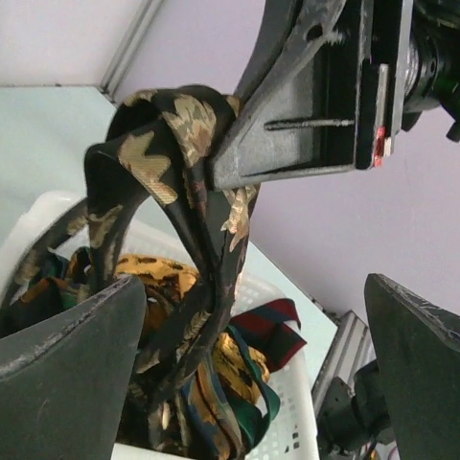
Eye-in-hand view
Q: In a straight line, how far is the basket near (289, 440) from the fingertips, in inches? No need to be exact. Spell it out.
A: Fifteen inches
